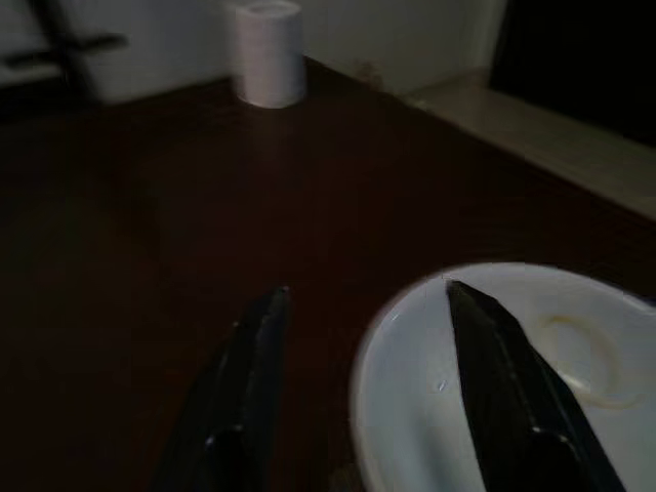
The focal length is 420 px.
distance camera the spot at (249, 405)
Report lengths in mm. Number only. 68
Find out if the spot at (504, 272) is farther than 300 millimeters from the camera No.
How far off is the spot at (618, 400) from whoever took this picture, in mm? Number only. 179
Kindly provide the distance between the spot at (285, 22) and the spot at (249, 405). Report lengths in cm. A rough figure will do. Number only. 46
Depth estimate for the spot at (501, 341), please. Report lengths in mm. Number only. 80
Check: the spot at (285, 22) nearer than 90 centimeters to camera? Yes.
